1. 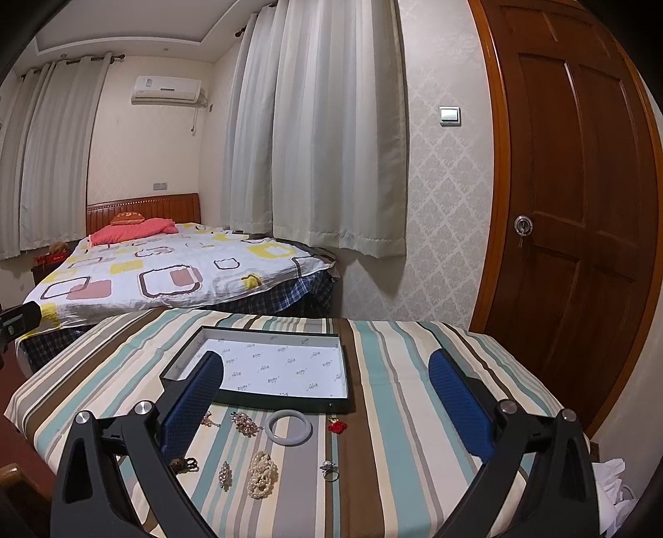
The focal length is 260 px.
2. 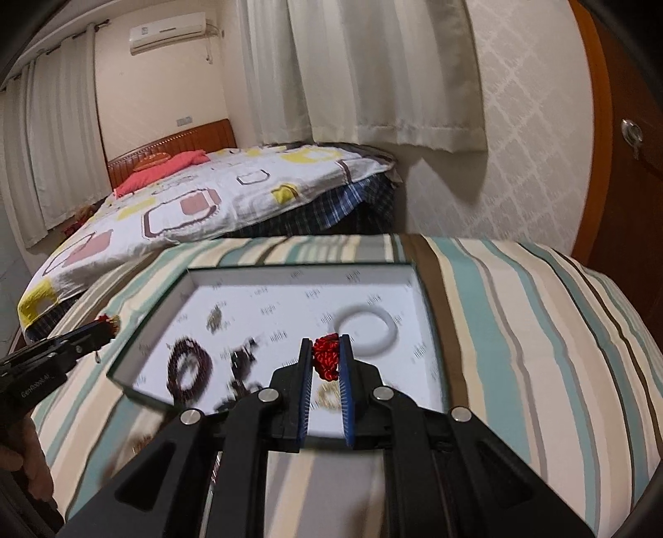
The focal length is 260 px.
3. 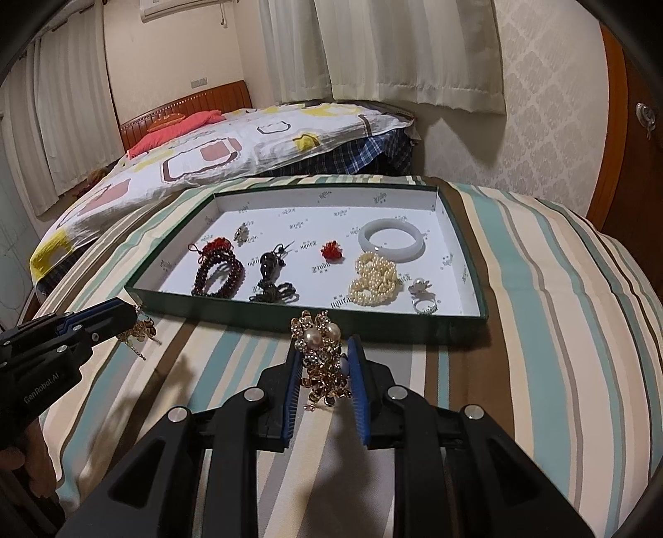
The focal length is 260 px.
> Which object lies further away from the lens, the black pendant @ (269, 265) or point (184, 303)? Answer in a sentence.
Of the black pendant @ (269, 265) and point (184, 303), the camera is farther from the black pendant @ (269, 265).
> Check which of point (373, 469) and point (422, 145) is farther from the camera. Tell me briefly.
For point (373, 469) versus point (422, 145), the deeper object is point (422, 145).
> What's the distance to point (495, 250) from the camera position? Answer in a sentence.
From where the picture was taken, point (495, 250) is about 9.3 in away.
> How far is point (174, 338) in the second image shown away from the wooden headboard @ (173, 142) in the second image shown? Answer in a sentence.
The distance of point (174, 338) in the second image shown from the wooden headboard @ (173, 142) in the second image shown is about 103.1 in.
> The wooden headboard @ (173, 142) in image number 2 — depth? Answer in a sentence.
The distance between the lens and the wooden headboard @ (173, 142) in image number 2 is 76.9 in.
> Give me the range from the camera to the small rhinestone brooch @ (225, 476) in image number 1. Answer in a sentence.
From the lens, the small rhinestone brooch @ (225, 476) in image number 1 is about 9.4 in away.
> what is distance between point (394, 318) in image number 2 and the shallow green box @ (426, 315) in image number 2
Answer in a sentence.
Point (394, 318) in image number 2 and the shallow green box @ (426, 315) in image number 2 are 1.7 in apart.
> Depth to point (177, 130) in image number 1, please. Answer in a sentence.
Relative to the camera, point (177, 130) in image number 1 sits at a depth of 87.0 in.
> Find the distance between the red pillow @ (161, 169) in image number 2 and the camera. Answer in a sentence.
The estimated depth of the red pillow @ (161, 169) in image number 2 from the camera is 65.4 in.
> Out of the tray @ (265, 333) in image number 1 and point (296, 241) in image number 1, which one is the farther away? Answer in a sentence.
From the camera's viewpoint, the farther of the tray @ (265, 333) in image number 1 and point (296, 241) in image number 1 is point (296, 241) in image number 1.
